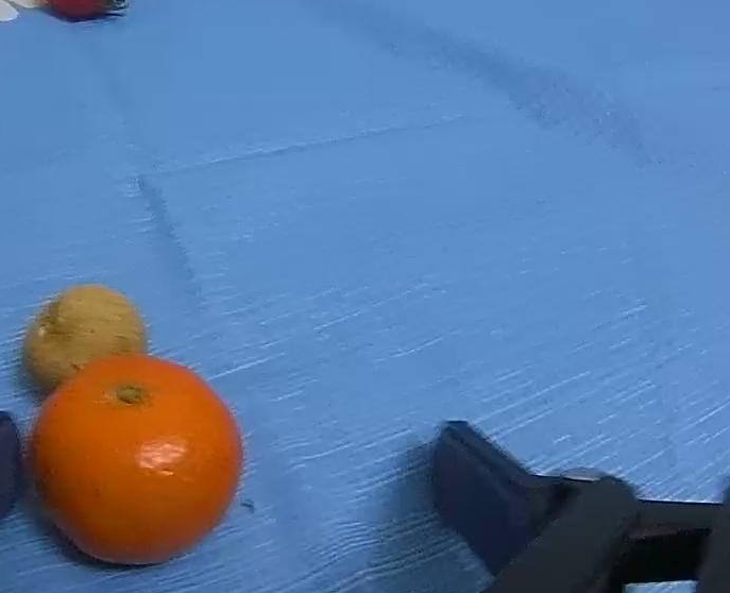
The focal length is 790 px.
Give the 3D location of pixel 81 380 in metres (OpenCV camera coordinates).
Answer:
(-0.051, 0.016, 0.137)

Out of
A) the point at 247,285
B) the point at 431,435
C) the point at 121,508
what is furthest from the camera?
the point at 247,285

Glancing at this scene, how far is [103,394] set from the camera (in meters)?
0.135

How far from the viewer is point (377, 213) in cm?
22.0

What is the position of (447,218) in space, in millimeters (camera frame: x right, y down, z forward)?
(24, -22, 223)

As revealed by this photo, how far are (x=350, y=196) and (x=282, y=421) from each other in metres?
0.081

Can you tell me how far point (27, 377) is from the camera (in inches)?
6.36

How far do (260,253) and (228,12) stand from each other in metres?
0.144

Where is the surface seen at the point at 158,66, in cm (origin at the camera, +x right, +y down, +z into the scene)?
(-7.1, -8.0, 26.2)

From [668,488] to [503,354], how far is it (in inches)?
2.02

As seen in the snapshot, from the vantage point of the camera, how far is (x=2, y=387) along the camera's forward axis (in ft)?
0.520

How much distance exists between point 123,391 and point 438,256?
100 mm

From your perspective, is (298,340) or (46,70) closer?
(298,340)

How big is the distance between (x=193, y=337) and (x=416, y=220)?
0.243 ft

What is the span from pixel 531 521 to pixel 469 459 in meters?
0.028

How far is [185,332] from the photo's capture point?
0.179 m

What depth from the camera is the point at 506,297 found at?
0.203m

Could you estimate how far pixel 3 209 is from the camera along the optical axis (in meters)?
0.198

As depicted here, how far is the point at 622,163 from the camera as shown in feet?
0.846

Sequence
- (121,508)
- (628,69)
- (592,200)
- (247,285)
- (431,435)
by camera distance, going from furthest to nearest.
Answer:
(628,69)
(592,200)
(247,285)
(431,435)
(121,508)

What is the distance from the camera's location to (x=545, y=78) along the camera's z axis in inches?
11.61

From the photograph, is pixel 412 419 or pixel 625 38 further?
pixel 625 38
